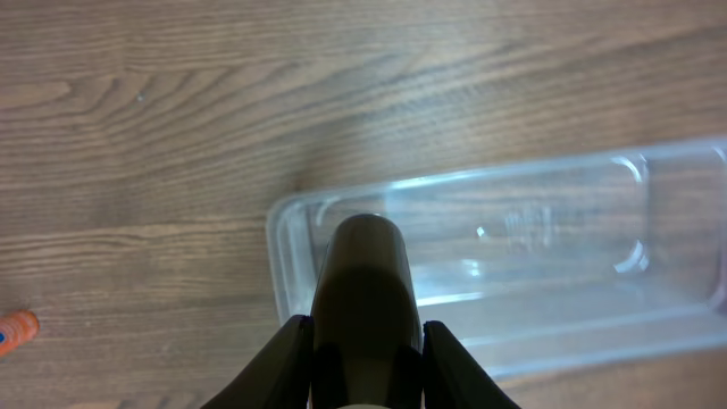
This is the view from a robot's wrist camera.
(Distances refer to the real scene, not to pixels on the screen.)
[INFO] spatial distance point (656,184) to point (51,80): 51.9 centimeters
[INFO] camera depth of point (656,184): 32.3 centimeters
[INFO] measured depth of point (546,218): 32.5 centimeters
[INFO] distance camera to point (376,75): 30.3 centimeters
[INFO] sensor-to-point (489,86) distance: 30.7 centimeters
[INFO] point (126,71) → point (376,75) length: 20.3 centimeters
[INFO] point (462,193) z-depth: 31.9 centimeters
